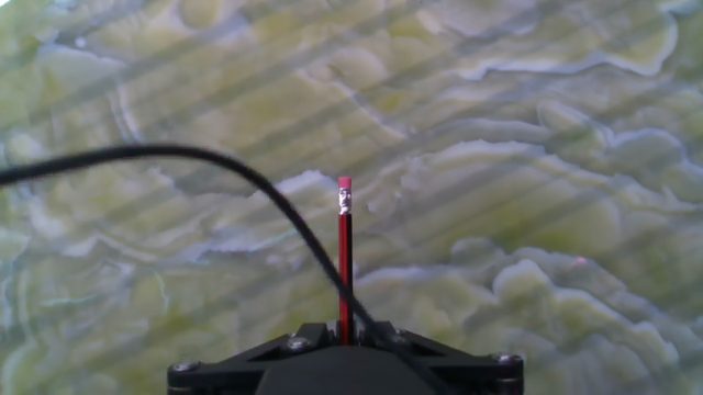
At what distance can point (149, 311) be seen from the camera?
1.025ft

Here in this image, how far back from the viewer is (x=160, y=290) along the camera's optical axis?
31.3 centimetres

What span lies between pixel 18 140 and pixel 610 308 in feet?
1.267

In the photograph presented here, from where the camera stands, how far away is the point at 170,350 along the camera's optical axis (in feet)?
1.022

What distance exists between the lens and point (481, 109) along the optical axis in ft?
1.028

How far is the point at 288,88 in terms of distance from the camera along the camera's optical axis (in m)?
0.315

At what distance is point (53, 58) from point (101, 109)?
0.045 meters

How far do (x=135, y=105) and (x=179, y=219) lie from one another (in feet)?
0.255

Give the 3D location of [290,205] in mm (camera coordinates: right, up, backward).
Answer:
(-41, -8, -313)

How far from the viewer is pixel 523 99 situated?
1.028 feet

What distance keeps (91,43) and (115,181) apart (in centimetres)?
9.0

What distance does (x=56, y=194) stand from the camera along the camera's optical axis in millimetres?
315

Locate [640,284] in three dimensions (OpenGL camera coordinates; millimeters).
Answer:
(177, -57, -309)

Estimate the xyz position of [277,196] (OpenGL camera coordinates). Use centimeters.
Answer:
(-4.9, -0.2, -31.3)

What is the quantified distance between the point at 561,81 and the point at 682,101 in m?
0.076

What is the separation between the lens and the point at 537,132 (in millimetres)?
312

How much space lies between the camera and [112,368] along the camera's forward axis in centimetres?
31.2
